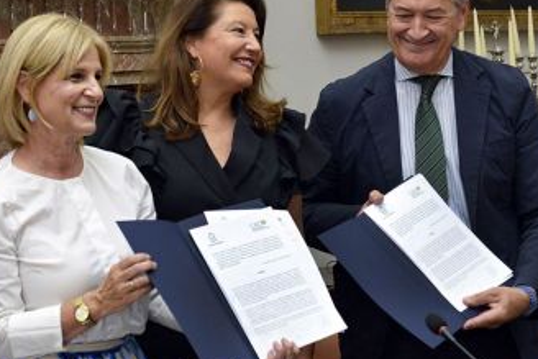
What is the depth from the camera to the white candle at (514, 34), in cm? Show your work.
Edge pixels: (513, 8), (513, 66)
Physical size across the line of sight ≈ 24.2 cm
Size in pixels = 66 - 8 = 58 px
Focal length ≈ 1350 px
Distance = focal length × physical size / size in pixels = 1350 × 24.2 / 58 = 563.3 cm
